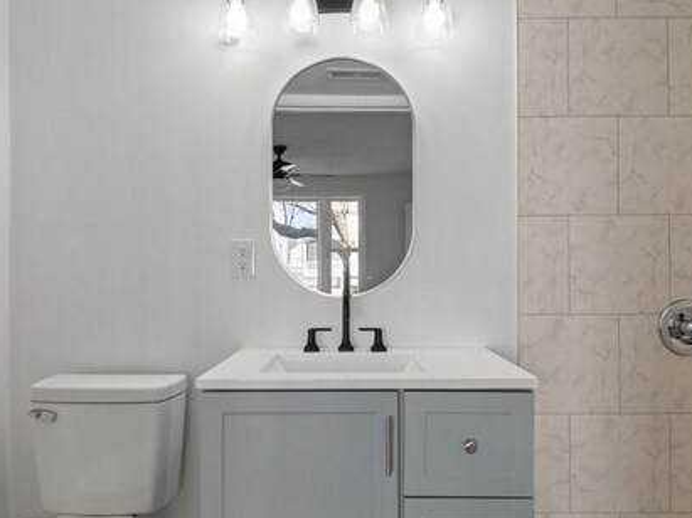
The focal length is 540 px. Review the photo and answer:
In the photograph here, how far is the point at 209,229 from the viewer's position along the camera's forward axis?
178 centimetres

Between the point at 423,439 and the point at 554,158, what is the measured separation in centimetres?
103

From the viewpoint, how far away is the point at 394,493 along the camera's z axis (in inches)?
48.8

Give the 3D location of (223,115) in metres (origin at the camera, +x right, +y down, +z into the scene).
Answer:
(-0.40, -0.47, 1.80)

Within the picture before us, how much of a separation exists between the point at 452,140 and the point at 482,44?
0.32m

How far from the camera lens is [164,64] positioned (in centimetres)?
180

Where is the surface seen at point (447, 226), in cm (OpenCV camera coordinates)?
(33, -10, 178)

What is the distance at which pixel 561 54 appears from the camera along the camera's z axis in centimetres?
178

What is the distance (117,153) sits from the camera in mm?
1796

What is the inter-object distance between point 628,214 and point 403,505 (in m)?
1.16

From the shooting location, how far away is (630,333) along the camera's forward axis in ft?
5.67

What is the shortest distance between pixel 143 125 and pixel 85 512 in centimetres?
121

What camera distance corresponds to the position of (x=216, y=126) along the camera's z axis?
1796 mm

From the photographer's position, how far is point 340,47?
71.2 inches

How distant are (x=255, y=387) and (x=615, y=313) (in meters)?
1.18

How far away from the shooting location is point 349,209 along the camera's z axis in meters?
1.79

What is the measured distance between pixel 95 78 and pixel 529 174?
1.45 m

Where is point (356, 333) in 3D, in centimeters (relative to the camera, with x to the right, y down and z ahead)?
(3, 25, 177)
